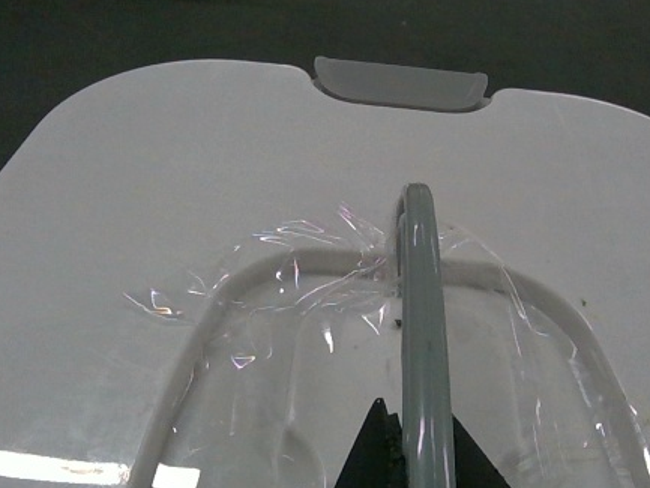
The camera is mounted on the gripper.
Question: Depth estimate for the glossy white lid located at column 134, row 215, please. (in m) No need to be exact.
Answer: 0.17

Question: Please tell me the depth of the spot at column 641, row 412 as seen from the camera. (in m) No need to be exact.
Answer: 0.13

Question: distance from the glossy white lid located at column 134, row 215 to the slim grey handle located at column 421, row 350, in m? No need to be exact.
Answer: 0.11

